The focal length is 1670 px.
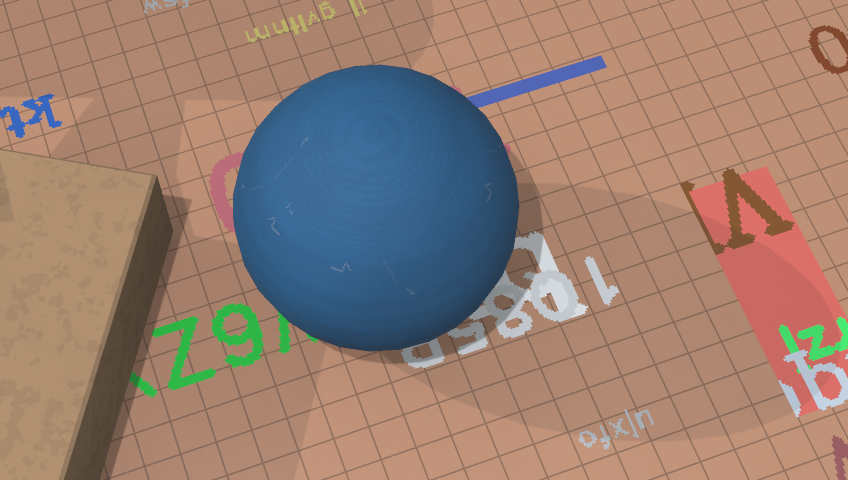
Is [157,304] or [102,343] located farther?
[157,304]

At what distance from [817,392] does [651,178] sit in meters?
0.064

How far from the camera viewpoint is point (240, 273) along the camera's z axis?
38.2 cm

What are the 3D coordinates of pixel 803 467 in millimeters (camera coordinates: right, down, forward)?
(82, 49, 360)

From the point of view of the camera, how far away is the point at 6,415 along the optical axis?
1.104ft

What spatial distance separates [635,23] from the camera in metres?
0.414

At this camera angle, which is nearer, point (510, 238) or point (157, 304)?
point (510, 238)

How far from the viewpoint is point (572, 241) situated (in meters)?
0.386

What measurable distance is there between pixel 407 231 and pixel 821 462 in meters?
0.108

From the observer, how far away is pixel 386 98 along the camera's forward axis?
1.096ft

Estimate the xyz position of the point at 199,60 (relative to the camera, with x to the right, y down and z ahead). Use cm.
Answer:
(-5.5, -4.4, 40.9)

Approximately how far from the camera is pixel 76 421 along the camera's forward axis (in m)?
0.336

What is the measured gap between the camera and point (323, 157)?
0.328 m

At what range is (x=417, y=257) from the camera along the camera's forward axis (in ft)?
1.077

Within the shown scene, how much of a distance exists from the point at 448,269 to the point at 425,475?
53 millimetres

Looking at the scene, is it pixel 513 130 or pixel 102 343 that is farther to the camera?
pixel 513 130

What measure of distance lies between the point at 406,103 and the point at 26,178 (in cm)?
8.8

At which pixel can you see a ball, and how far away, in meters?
[375, 208], 0.325 meters
